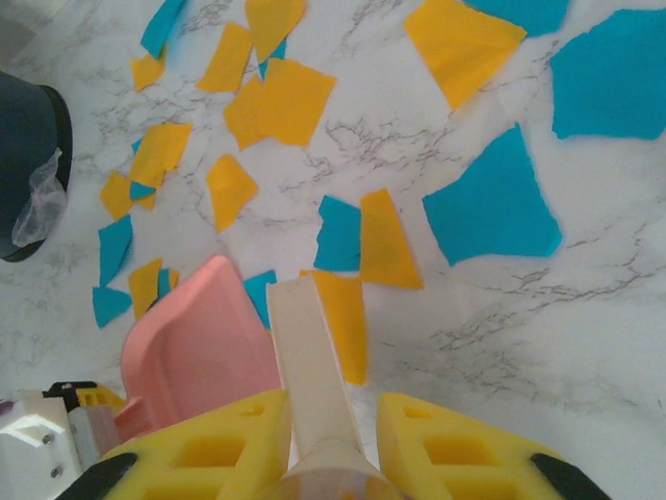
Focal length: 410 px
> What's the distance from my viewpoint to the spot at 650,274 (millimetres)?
188
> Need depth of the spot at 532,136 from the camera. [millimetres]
220
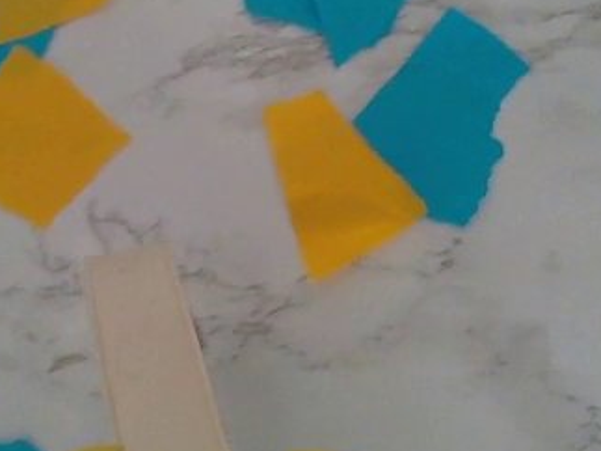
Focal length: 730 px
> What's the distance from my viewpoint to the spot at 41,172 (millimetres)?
291
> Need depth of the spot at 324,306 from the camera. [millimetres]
284
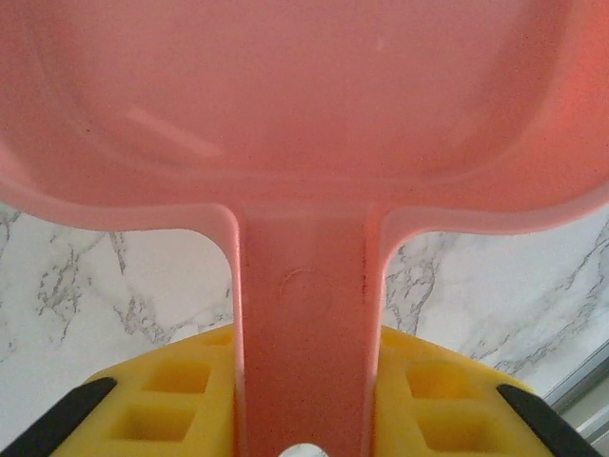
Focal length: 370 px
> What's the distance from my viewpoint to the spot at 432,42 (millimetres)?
87
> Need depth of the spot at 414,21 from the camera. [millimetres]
86
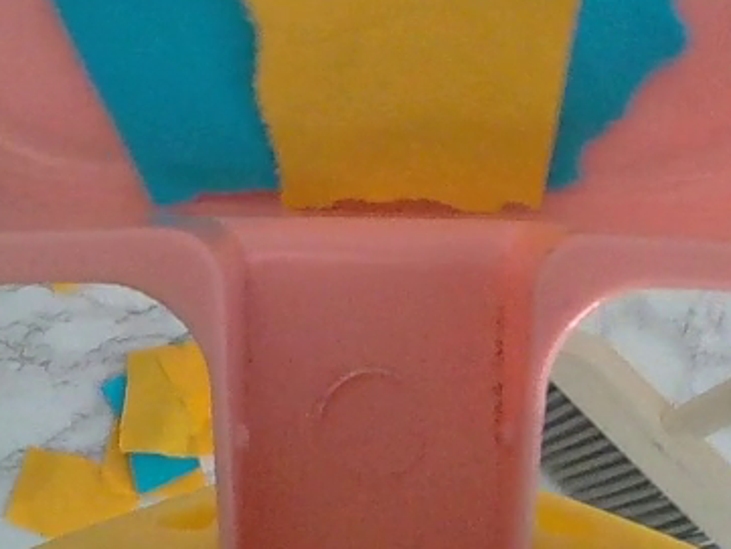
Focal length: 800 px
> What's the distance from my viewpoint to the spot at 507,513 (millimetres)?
68
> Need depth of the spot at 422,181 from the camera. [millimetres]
87
